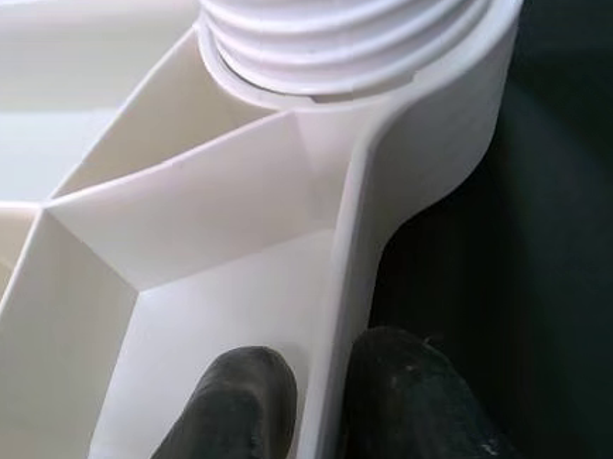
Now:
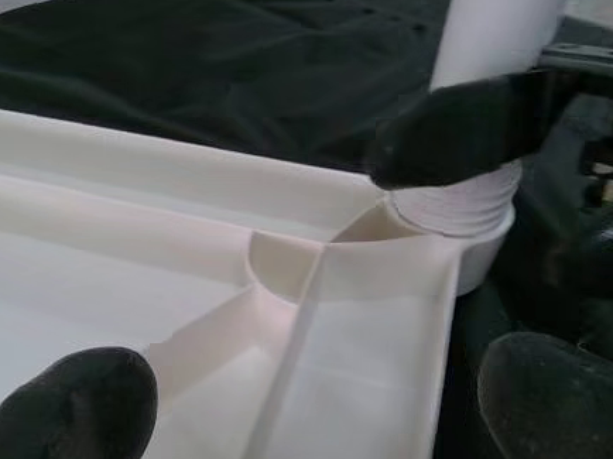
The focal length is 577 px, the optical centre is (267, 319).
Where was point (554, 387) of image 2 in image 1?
on the gripper
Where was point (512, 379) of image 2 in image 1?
on the gripper
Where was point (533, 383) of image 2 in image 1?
on the gripper
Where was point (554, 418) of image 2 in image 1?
on the gripper
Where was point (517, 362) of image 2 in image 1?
on the gripper
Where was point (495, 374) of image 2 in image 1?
on the gripper
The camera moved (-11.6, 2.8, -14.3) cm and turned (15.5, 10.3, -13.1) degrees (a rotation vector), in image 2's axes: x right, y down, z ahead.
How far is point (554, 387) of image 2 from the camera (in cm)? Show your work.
Same point in image 1: it moves with the camera, so can't triangulate
Depth ~ 8.1 cm
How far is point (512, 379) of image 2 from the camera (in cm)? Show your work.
Same point in image 1: it moves with the camera, so can't triangulate
Depth ~ 9.3 cm
